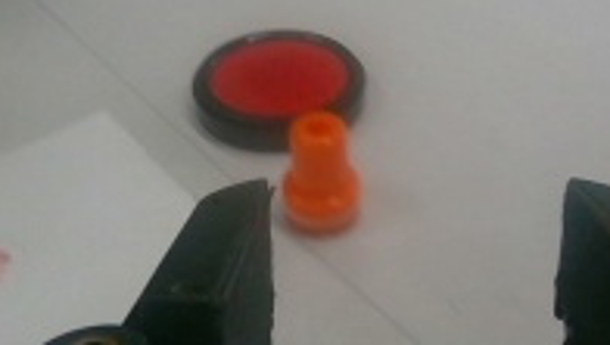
Q: Determine the distance from the stamp at (x=319, y=178) to the spot at pixel (x=76, y=29). I need it in cm.
A: ~17.9 cm
Q: The spot at pixel (x=434, y=138) or the stamp at (x=319, y=178), farther from camera?
A: the spot at pixel (x=434, y=138)
Q: Need depth of the spot at pixel (x=424, y=234) from the camera. I need it in cm.
A: ~22.5 cm
